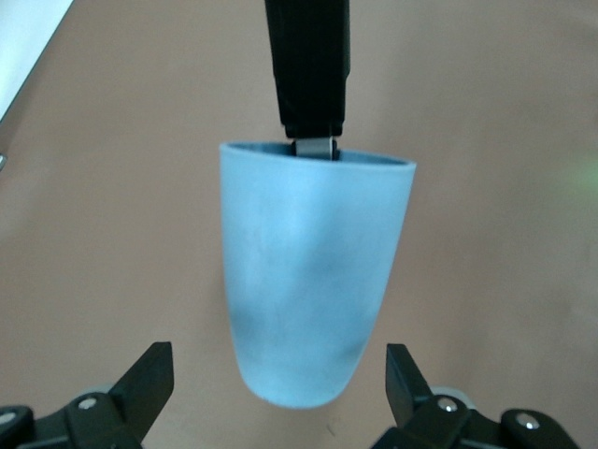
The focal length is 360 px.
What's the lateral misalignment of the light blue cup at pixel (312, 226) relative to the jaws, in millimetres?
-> Right 14 mm.
